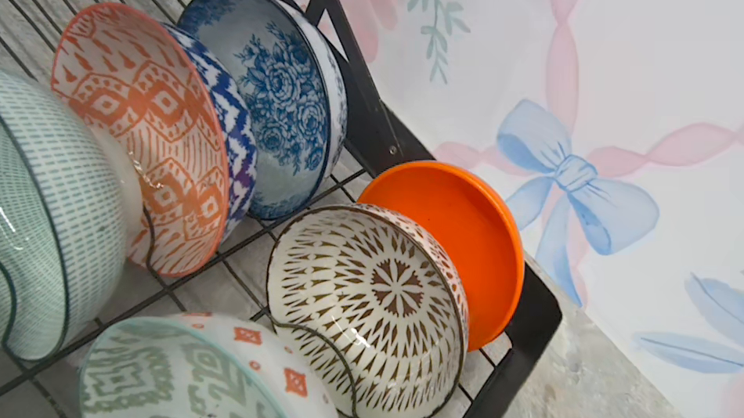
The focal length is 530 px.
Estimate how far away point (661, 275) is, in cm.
42.9
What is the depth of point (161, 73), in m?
0.276
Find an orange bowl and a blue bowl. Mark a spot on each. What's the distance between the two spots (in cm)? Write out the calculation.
Orange bowl: pixel (459, 223), depth ≈ 31.8 cm
Blue bowl: pixel (283, 84), depth ≈ 33.2 cm
Gap in the image plane ≈ 13.7 cm
Depth gap = 33.2 - 31.8 = 1.4 cm
Straight-line distance = √(gap in the image plane² + depth gap²) = √(13.7² + 1.4²) = 13.8 cm
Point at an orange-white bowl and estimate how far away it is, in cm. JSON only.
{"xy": [149, 133], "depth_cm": 29.3}
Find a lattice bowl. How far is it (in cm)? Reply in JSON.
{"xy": [377, 311], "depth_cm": 31.2}
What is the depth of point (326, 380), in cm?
30.1
